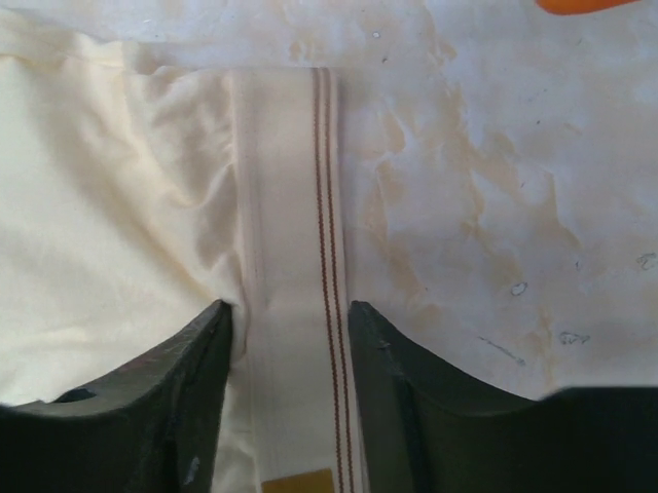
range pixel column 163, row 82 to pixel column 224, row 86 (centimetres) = 2.1
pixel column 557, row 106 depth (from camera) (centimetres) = 16.0
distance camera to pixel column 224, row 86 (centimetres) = 14.9
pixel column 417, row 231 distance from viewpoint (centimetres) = 15.5
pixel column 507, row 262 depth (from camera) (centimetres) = 15.7
